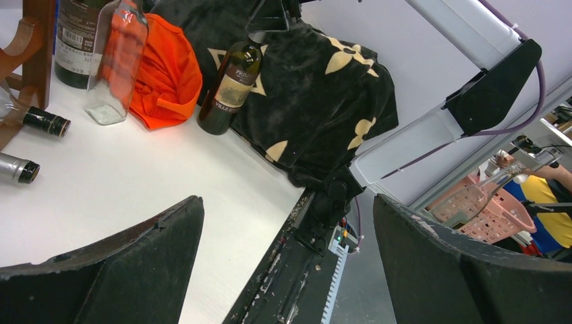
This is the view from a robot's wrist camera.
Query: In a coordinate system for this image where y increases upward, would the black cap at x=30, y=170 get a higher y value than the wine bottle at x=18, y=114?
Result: no
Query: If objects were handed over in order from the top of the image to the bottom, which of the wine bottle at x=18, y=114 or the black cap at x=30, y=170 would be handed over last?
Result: the black cap
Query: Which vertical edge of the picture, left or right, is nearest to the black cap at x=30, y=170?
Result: left
